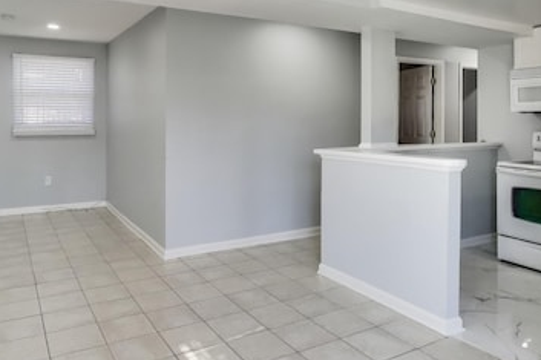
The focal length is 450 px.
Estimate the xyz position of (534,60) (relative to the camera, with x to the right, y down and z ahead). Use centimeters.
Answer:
(256, -118, 427)

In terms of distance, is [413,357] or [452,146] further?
[452,146]

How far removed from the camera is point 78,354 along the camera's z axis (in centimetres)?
267

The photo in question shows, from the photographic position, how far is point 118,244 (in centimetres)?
492

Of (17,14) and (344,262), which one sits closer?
(344,262)

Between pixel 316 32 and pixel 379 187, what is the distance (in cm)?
241

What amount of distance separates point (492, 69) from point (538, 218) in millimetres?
1857

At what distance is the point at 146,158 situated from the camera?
4892 mm

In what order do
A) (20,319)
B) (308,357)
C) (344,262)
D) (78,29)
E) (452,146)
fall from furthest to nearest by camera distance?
(78,29) → (452,146) → (344,262) → (20,319) → (308,357)

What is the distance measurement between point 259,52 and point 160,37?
104cm

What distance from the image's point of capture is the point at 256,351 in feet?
8.88

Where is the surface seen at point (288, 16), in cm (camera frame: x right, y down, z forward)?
(16, -141, 371)

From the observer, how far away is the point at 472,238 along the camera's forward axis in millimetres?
4942

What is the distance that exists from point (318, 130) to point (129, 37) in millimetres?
2608

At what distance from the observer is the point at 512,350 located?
9.06ft

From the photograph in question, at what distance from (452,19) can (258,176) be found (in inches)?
95.4

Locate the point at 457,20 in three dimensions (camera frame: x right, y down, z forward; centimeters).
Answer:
(164, -141, 381)

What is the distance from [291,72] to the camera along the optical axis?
4.89 metres

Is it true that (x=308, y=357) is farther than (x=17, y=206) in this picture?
No

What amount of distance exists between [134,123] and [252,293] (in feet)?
9.03

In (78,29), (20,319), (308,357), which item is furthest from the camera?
(78,29)

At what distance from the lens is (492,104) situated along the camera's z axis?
496cm

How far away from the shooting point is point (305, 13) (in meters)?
3.56
